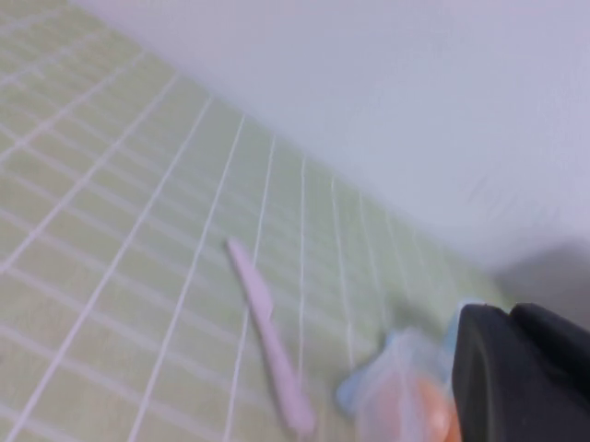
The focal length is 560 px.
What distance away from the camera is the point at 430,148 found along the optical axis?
2.666 feet

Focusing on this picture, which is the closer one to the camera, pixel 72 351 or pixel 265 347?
pixel 72 351

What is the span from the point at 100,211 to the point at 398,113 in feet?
1.640

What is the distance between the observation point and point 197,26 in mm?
743

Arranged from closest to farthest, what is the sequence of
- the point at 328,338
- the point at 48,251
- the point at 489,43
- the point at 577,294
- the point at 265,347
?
1. the point at 48,251
2. the point at 265,347
3. the point at 328,338
4. the point at 489,43
5. the point at 577,294

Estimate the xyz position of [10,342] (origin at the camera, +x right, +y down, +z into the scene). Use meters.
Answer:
(-0.139, 0.056, 0.275)

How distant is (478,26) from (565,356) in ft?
2.374

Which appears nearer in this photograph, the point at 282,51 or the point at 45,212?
the point at 45,212

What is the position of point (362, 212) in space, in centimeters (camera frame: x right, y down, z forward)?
(9.0, -1.9, 76.5)

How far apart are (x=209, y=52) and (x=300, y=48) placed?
0.122 metres

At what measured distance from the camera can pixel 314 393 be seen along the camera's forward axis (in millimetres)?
382

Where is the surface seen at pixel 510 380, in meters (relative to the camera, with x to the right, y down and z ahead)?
(0.031, 0.022, 0.082)

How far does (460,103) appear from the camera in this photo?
77.9 centimetres

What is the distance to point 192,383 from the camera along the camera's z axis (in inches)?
12.72

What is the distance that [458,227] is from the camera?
87.0 cm

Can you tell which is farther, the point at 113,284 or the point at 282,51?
the point at 282,51

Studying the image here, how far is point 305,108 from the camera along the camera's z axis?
0.791m

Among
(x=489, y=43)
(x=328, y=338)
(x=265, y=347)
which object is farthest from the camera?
(x=489, y=43)

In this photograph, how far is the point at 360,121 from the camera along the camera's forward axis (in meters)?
0.797

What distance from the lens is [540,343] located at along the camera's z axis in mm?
95

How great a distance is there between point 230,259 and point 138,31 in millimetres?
439

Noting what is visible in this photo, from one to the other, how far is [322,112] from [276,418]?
53.2 cm

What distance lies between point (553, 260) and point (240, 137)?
53.6 centimetres
